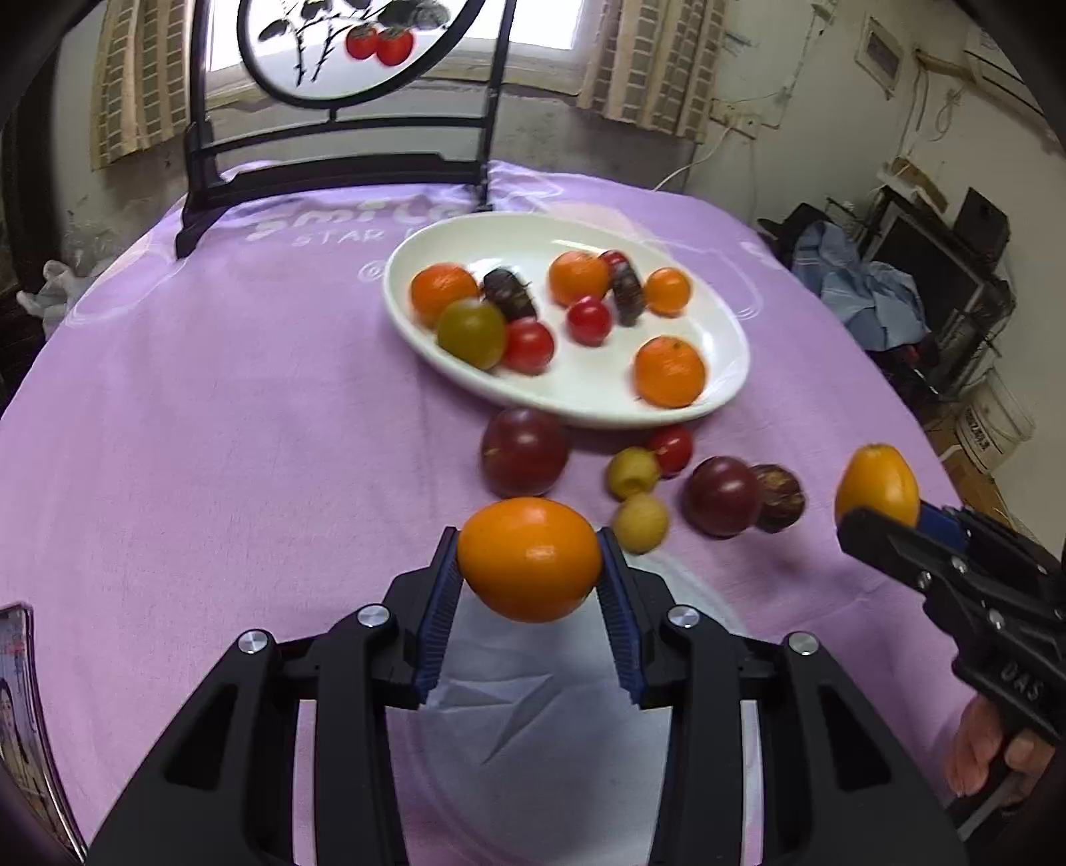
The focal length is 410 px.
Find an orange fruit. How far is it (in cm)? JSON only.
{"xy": [529, 558], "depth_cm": 9.6}
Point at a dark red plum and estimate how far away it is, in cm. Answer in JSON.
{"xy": [524, 451], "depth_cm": 16.8}
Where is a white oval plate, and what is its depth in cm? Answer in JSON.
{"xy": [725, 332], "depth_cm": 27.9}
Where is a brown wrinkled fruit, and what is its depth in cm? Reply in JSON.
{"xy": [776, 497], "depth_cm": 19.1}
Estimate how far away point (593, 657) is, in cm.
14.8
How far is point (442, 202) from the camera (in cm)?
39.8
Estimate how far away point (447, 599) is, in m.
0.093
